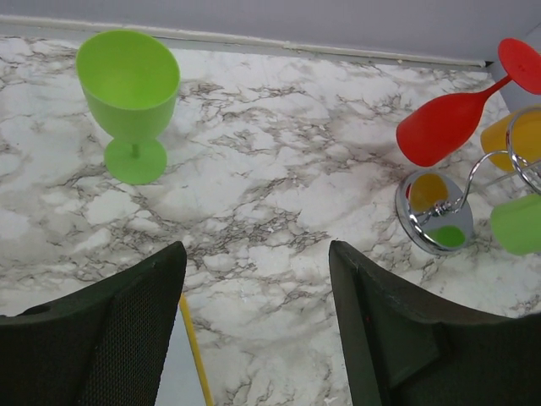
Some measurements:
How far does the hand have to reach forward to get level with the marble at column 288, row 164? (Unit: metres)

About 0.288 m.

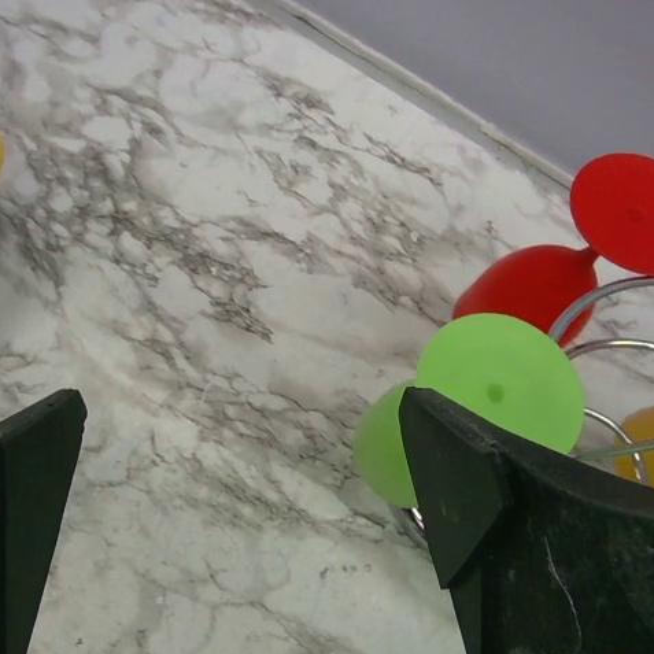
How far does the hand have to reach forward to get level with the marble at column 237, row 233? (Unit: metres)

About 0.336 m.

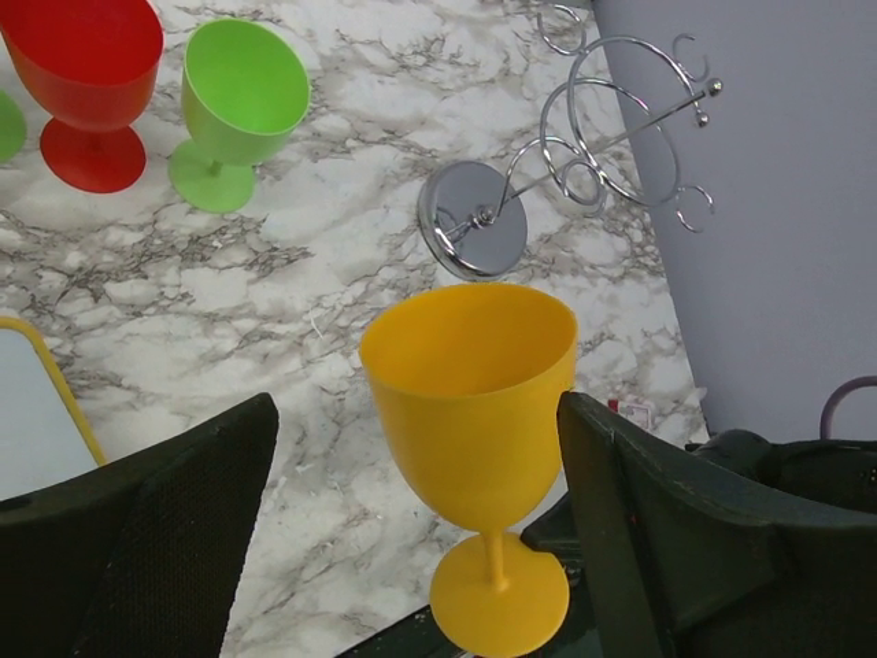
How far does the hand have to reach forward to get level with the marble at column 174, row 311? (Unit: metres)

About 0.236 m.

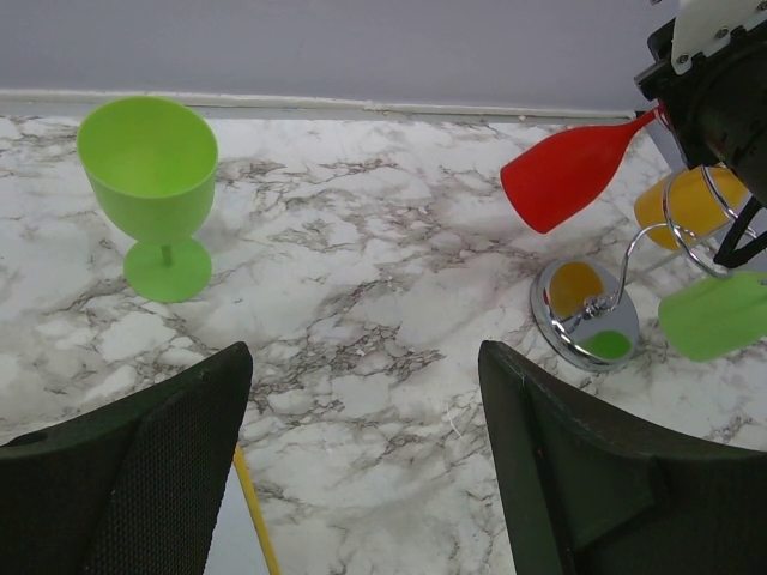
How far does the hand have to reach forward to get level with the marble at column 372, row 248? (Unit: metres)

About 0.293 m.

